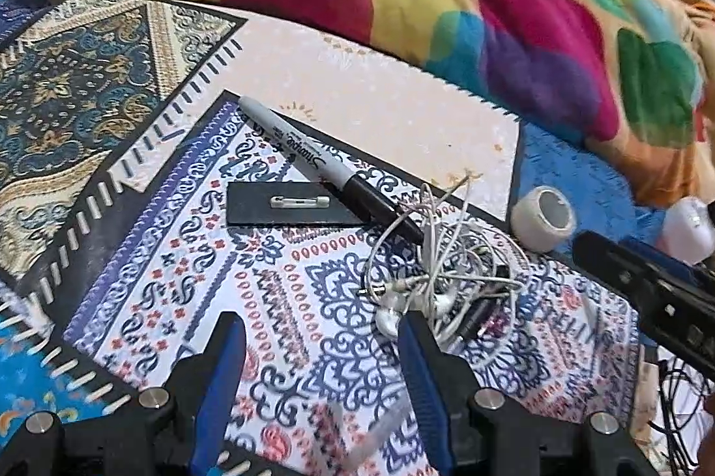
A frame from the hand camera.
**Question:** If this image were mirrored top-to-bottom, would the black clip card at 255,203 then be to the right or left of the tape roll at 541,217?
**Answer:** left

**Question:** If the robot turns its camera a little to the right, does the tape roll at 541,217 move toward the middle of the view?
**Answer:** yes

